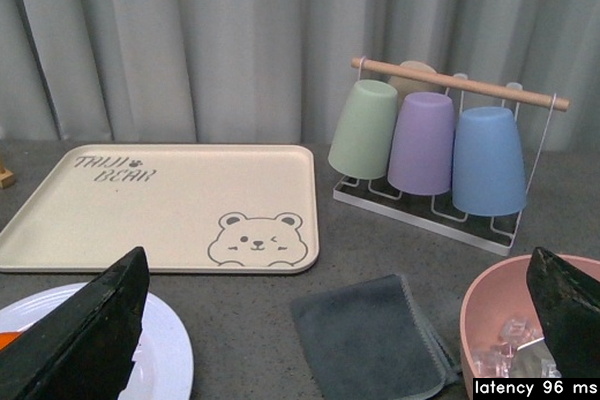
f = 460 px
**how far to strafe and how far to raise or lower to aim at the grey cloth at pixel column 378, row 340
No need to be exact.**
right: 7 centimeters; down: 29 centimeters

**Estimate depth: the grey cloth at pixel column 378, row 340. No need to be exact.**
42 centimeters

